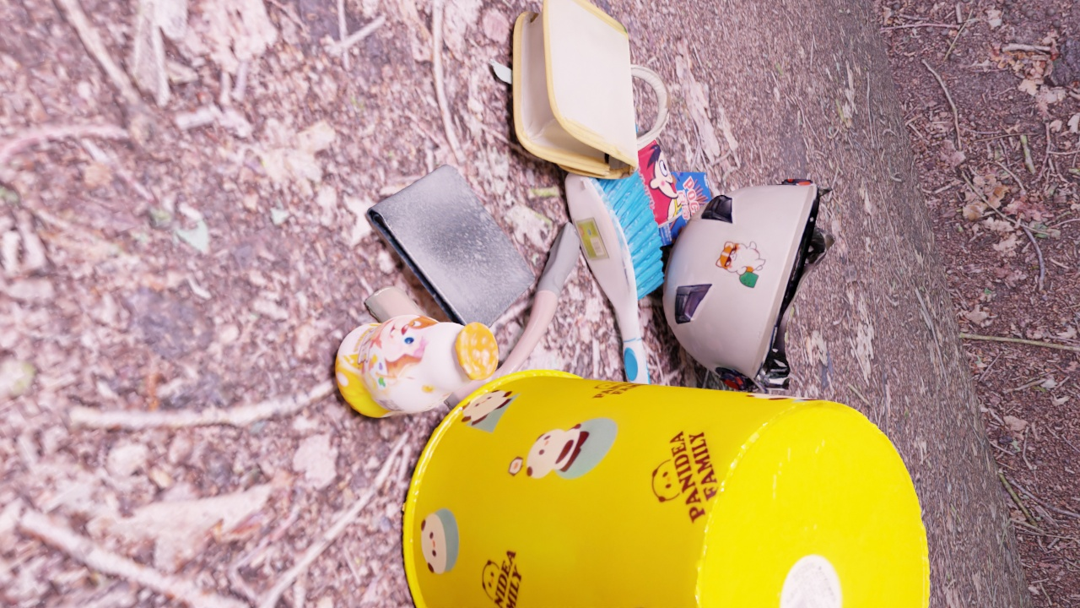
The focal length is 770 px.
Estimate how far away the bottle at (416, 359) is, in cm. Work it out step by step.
Edge pixels: (335, 380), (496, 341)
Physical size across the line of sight ≈ 10.5 cm
Size in the image = √((496 − 335)² + (380 − 341)²) = 166 px
Distance = focal length × physical size / size in the image = 770 × 10.5 / 166 = 48.7 cm
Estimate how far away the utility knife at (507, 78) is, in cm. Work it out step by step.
Edge pixels: (489, 64), (635, 132)
Physical size across the line of sight ≈ 16.2 cm
Size in the image = √((635 − 489)² + (132 − 64)²) = 161 px
Distance = focal length × physical size / size in the image = 770 × 16.2 / 161 = 77.5 cm
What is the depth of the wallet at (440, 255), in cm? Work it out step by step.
Edge pixels: (404, 187), (506, 312)
Physical size across the line of sight ≈ 12.1 cm
Size in the image = √((506 − 404)² + (312 − 187)²) = 161 px
Distance = focal length × physical size / size in the image = 770 × 12.1 / 161 = 57.9 cm
